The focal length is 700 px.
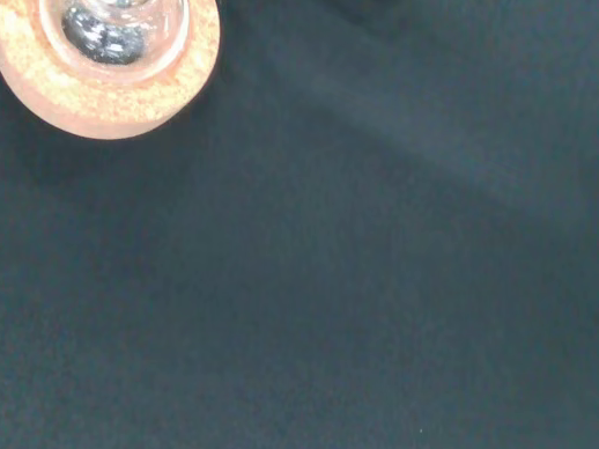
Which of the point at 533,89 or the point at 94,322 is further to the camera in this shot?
the point at 533,89

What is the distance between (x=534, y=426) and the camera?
350 mm

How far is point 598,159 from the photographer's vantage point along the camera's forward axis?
380 mm

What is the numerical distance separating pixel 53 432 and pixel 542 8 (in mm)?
308

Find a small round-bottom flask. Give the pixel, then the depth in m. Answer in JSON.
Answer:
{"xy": [116, 20], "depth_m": 0.239}

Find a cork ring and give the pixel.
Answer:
[57,88]

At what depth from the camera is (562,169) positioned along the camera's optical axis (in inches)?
14.53

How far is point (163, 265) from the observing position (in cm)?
28.1

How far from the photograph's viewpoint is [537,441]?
35.0 cm

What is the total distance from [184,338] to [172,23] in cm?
12.1

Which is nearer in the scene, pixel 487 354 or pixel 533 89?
pixel 487 354

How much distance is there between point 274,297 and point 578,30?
8.87 inches

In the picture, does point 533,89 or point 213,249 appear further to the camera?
point 533,89

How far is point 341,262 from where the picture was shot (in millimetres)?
313

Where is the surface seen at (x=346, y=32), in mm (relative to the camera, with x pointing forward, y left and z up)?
(322, -21, 88)

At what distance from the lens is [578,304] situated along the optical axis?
1.205 ft

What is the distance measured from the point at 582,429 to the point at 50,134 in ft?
0.953

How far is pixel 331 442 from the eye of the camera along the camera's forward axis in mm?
305

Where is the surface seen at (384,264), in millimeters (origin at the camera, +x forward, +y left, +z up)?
(322, -39, -18)
